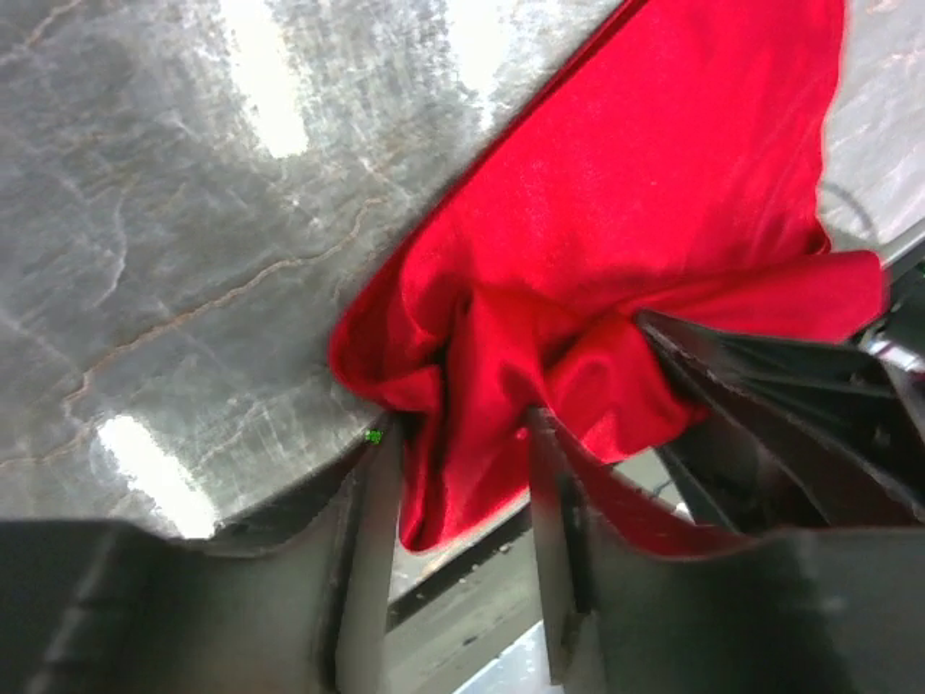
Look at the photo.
How far are the fingers' ends from the red cloth @ (x=654, y=181)? Round it. Tell me briefly.

Looks like 0.09 m.

